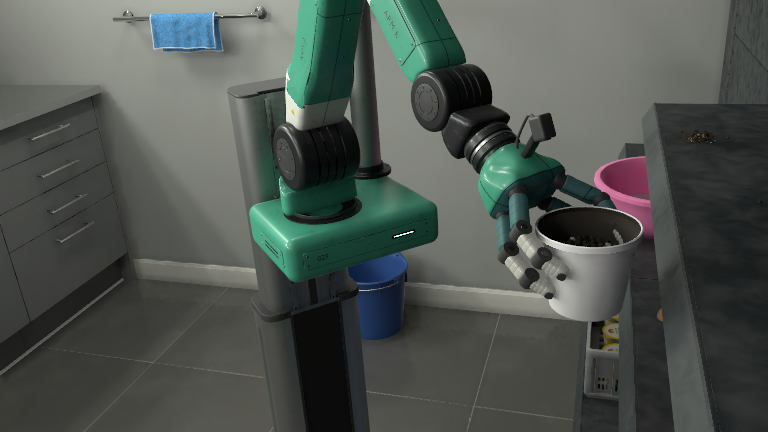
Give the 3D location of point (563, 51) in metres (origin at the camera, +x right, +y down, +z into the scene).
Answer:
(0.592, -0.542, 2.301)

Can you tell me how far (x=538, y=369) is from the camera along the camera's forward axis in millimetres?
2405

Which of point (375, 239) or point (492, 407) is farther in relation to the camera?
point (492, 407)

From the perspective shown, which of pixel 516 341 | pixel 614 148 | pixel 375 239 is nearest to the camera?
pixel 375 239

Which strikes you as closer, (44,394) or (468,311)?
(44,394)

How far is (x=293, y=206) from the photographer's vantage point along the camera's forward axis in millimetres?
1191

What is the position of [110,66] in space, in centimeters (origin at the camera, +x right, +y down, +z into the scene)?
(-111.4, -60.9, 284.2)

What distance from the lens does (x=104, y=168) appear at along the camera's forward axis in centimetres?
298.2

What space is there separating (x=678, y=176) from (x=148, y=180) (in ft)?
8.251

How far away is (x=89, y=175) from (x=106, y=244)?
1.042 feet

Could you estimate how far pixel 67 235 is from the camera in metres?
2.796

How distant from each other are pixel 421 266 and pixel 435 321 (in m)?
0.225

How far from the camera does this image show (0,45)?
9.717ft

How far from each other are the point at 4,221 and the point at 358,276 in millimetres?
1303

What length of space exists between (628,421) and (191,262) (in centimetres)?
241.4

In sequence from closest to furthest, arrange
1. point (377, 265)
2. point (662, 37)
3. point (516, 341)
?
point (662, 37)
point (516, 341)
point (377, 265)

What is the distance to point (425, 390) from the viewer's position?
2342 millimetres

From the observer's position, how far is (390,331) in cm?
263.9

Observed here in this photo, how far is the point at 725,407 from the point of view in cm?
51.4

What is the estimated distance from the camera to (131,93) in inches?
112.77

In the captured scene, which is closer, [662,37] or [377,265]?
[662,37]

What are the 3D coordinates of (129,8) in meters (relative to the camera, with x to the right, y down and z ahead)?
(-0.988, -0.806, 2.710)

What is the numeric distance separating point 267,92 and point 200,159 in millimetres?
1741
